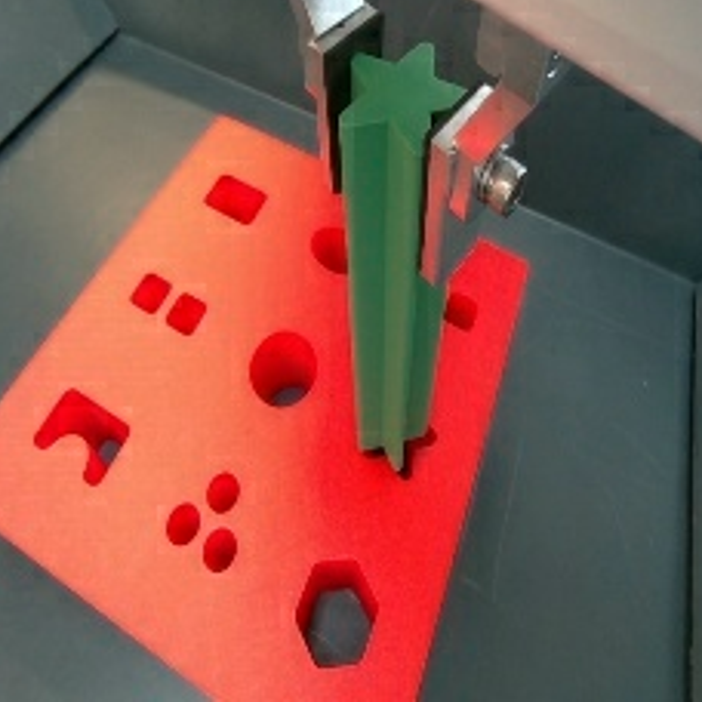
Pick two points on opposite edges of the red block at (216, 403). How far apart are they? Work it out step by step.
Physical size ~ 22.9 cm
Edges: (60, 327), (461, 524)
Size in pixels = sqrt((461 - 60)**2 + (524 - 327)**2) = 447 px
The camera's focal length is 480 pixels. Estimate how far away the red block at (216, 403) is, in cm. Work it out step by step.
Distance from the camera = focal length * physical size / size in pixels = 480 * 22.9 / 447 = 24.6 cm
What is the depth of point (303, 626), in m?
0.230
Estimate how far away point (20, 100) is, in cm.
40.1
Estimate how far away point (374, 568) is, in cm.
22.1
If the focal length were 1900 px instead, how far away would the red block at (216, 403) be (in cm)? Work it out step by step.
Distance from the camera = focal length * physical size / size in pixels = 1900 * 22.9 / 447 = 97.3 cm
